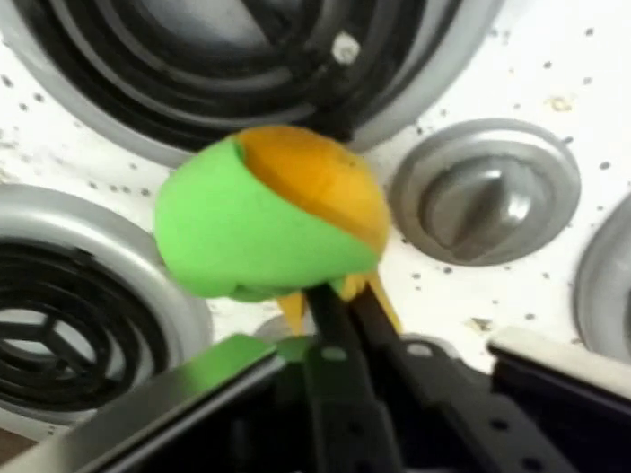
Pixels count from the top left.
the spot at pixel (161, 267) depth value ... 23cm
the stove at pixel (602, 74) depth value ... 18cm
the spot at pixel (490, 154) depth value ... 19cm
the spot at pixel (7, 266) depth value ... 22cm
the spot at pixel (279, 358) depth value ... 12cm
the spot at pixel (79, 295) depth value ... 22cm
